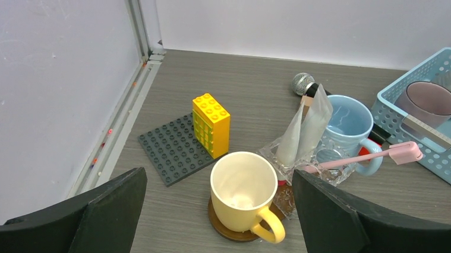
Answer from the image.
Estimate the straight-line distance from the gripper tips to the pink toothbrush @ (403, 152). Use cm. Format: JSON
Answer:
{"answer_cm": 24.3}
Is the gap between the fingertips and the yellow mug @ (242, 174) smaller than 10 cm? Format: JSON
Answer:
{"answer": false}
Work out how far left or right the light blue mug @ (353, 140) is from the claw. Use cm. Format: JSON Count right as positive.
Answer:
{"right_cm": 19.6}
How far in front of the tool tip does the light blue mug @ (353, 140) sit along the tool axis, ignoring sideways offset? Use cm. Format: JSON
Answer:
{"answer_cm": 16.2}
